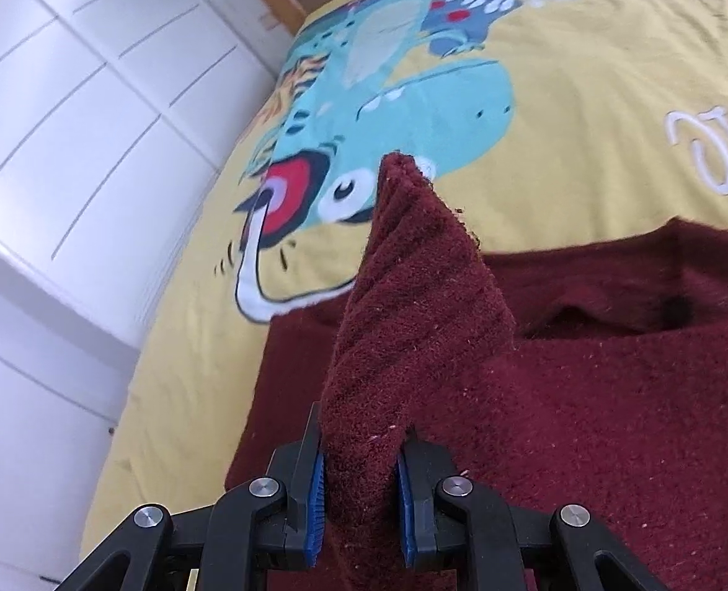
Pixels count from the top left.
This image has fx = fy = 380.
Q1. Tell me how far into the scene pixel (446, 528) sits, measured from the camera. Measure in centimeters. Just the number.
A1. 6.6

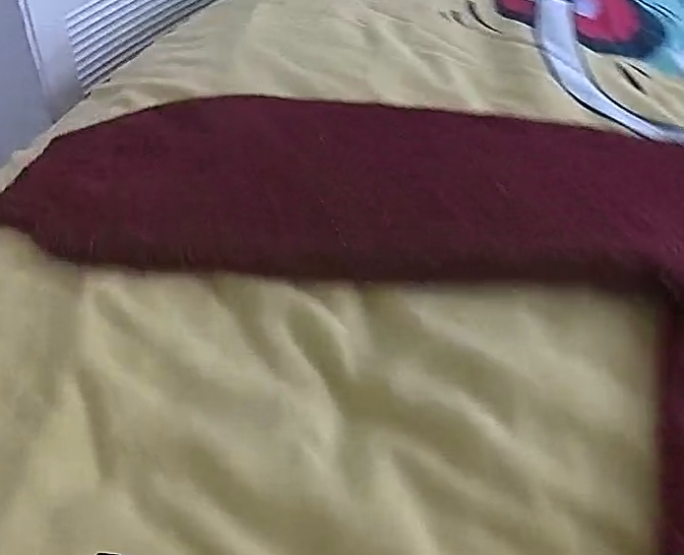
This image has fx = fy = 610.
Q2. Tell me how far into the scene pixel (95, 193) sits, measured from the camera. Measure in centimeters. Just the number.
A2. 23.4

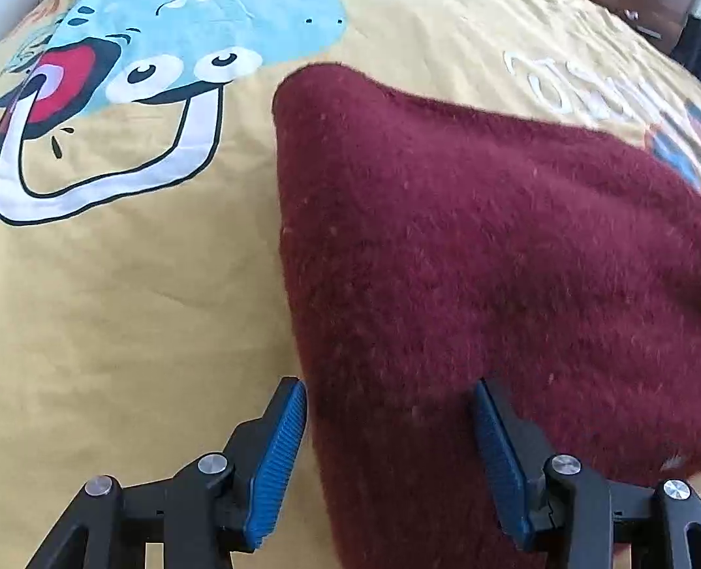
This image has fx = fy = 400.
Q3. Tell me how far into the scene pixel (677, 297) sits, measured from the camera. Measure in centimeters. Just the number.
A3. 15.5

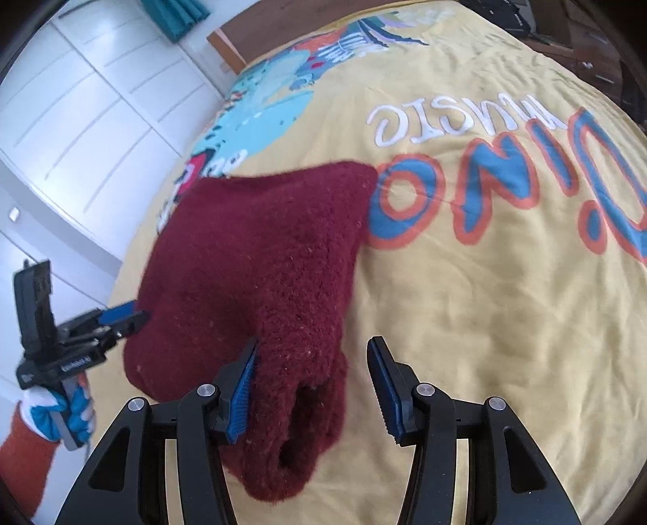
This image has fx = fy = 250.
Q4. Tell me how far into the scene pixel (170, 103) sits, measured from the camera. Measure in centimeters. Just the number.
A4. 108.6

